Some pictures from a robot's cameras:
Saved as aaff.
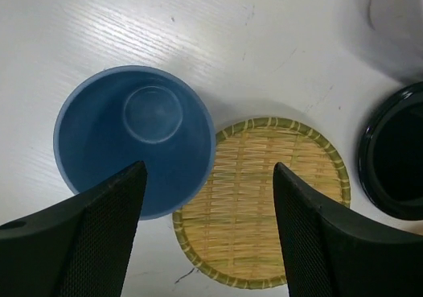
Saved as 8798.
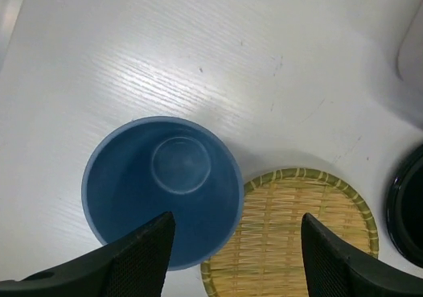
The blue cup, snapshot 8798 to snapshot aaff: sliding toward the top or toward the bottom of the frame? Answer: toward the top
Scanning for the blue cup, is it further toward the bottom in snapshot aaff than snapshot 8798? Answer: no
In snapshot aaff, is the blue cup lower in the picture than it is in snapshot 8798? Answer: no
